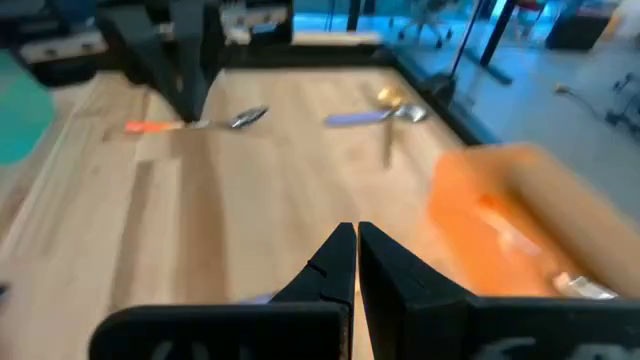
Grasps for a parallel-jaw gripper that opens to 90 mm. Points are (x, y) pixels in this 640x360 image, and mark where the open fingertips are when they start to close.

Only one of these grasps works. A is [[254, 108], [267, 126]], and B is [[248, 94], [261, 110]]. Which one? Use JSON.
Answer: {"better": "A", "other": "misses"}

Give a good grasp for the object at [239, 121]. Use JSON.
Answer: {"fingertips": [[239, 108], [263, 130]]}

